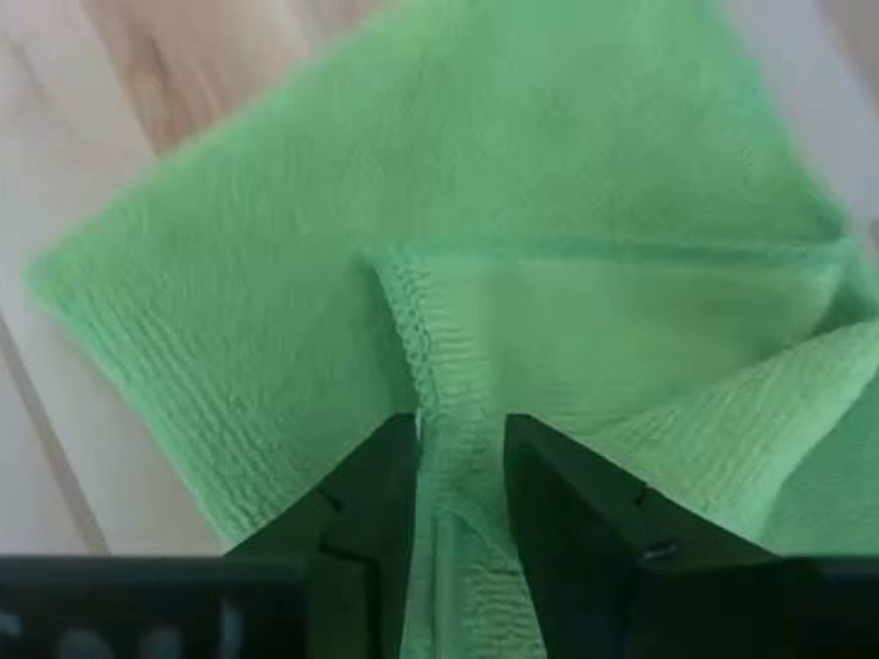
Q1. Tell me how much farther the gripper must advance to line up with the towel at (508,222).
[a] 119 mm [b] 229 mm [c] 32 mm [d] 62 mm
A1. c

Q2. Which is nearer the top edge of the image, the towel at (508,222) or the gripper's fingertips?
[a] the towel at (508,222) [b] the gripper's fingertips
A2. a

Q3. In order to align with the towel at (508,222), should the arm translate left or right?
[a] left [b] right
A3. b

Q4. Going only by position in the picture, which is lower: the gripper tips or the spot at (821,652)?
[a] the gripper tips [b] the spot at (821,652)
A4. b

